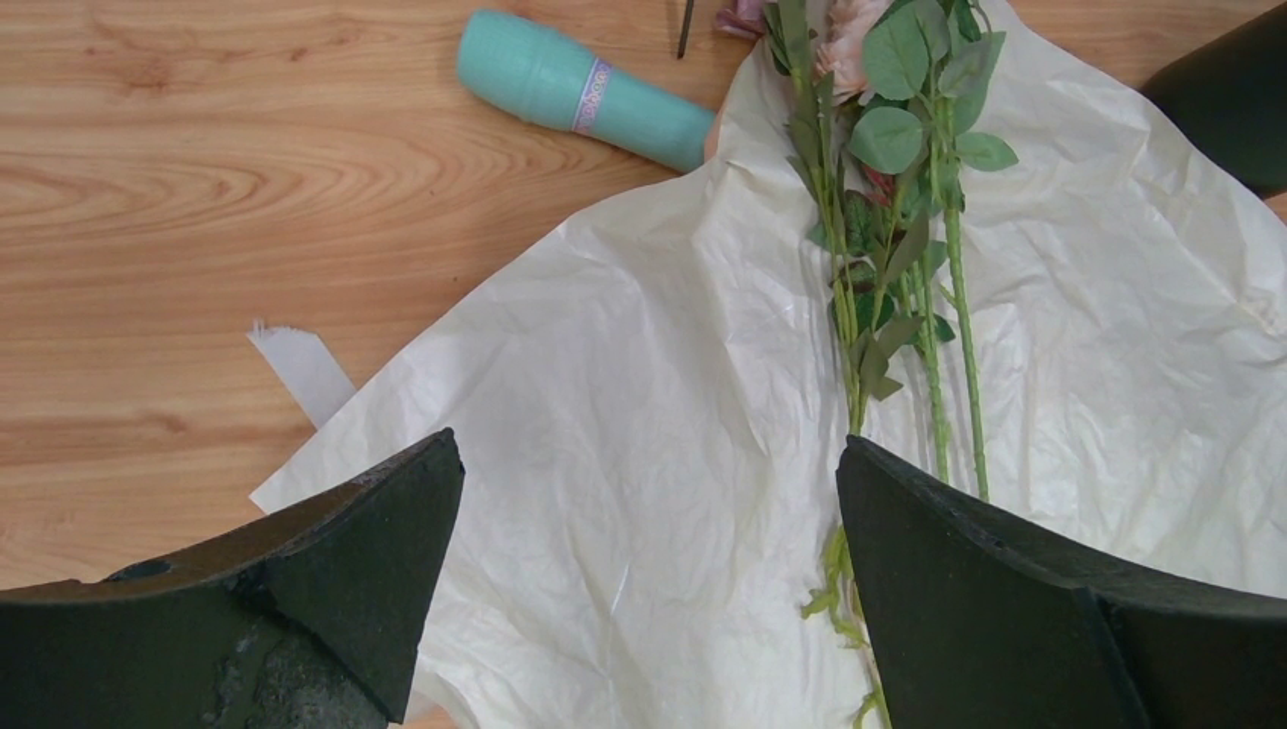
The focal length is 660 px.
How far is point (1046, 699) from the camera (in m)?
0.072
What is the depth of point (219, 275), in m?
0.310
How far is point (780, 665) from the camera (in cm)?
33.6
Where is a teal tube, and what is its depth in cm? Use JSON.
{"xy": [524, 67], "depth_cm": 30.5}
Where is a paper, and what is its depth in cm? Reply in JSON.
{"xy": [623, 372], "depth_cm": 29.4}
